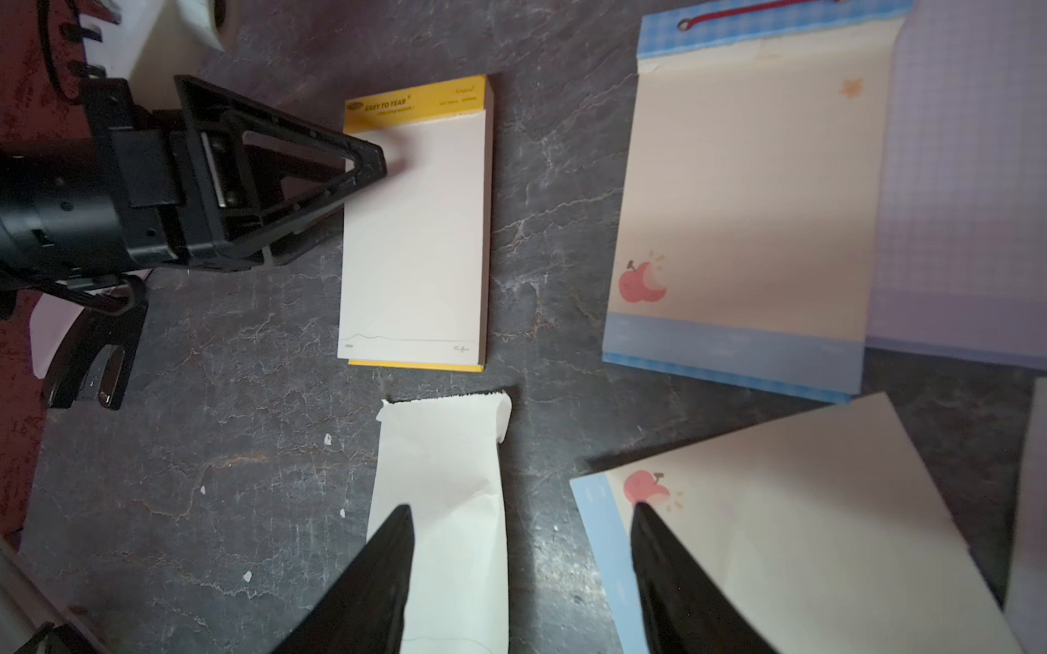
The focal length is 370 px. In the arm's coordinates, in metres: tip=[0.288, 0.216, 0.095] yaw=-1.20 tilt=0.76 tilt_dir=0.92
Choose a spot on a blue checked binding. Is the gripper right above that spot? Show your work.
Blue checked binding: at (743, 28)
Going straight down, the gripper lands at: (593, 471)
Error right in the image ≈ 0.070 m
Error up in the image ≈ 0.174 m
Image right, in the arm's axes = (cos(yaw), sin(yaw)) = (cos(-1.20), sin(-1.20)) = (0.362, -0.932)
Image up, in the arm's axes = (-sin(yaw), cos(yaw)) = (0.932, 0.362)
Move = error right × image right + error up × image up = 0.070 × (0.362, -0.932) + 0.174 × (0.932, 0.362) = (0.188, -0.002) m
Goal = tip + move = (0.288, 0.216) + (0.188, -0.002) = (0.476, 0.214) m
Length of the move = √(0.188² + (-0.002)²) = 0.188 m
Lined up (within 0.02 m)? 0.188 ≥ 0.02, so no
